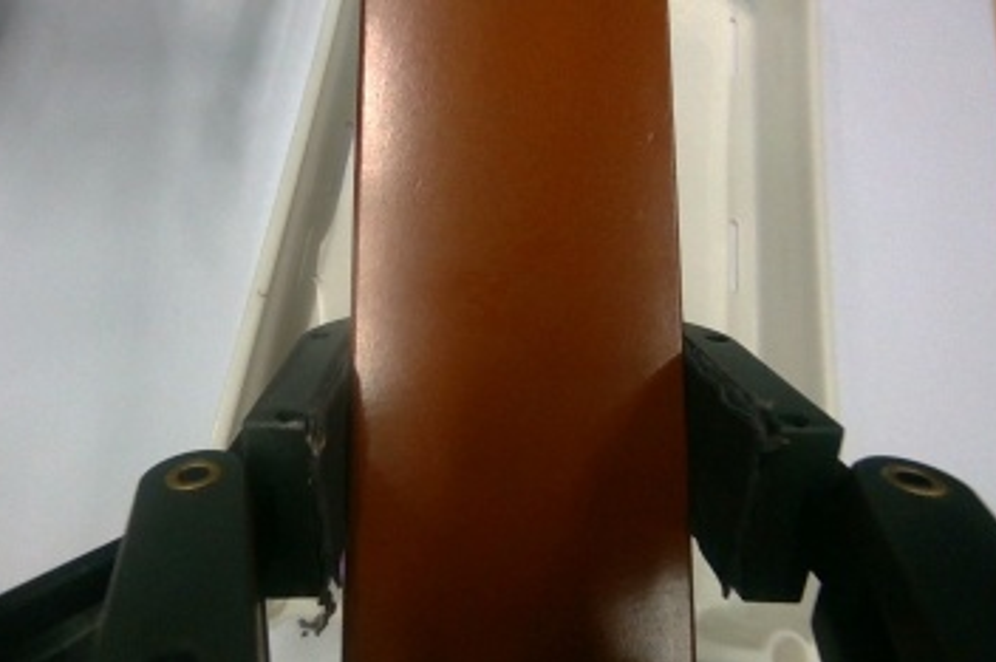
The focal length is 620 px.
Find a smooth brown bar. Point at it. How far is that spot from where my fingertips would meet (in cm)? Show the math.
Where the fingertips would meet: pixel (497, 374), depth ≈ 11.2 cm
Smooth brown bar: pixel (522, 575), depth ≈ 7.3 cm
Forward = object depth - fingertip depth = 7.3 - 11.2 = -3.9 cm
Right of the fingertips ≈ 0.0 cm
Down from the fingertips ≈ 2.2 cm
Total distance = √(forward² + right² + down²) = √((-3.9)² + 0.0² + 2.2²) = 4.5 cm
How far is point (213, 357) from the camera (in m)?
0.214
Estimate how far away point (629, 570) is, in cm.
7.4
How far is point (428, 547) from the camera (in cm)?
7.3
